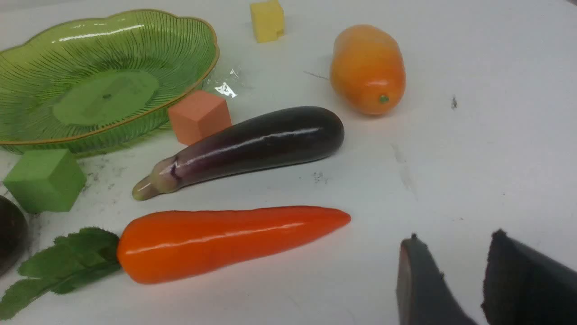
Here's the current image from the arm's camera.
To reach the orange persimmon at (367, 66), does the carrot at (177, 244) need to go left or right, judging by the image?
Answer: right
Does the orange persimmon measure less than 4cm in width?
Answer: nope
